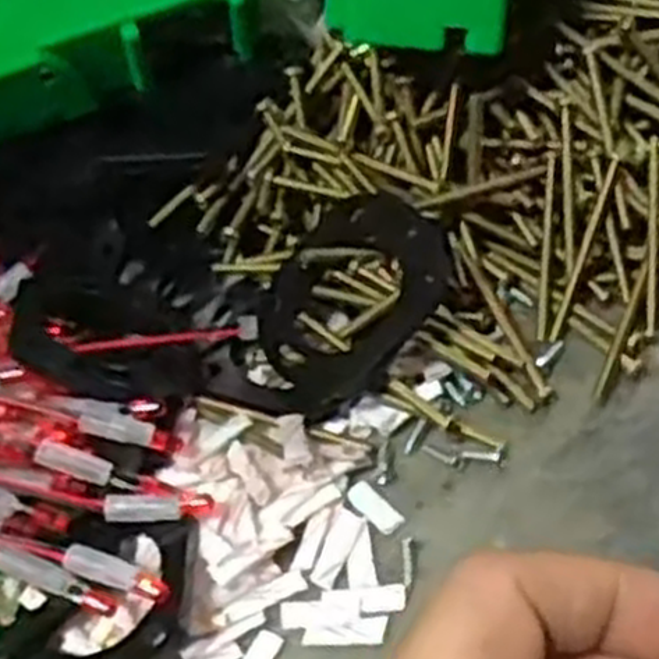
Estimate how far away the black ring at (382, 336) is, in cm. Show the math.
Edge pixels: (423, 214), (279, 397)
Real size: about 6.5 cm
Apparent size = sqrt((423 - 279)^2 + (397 - 214)^2) = 233 px
Focal length: about 1080 px
Depth = focal length * real size / apparent size = 1080 * 6.5 / 233 = 30.1 cm
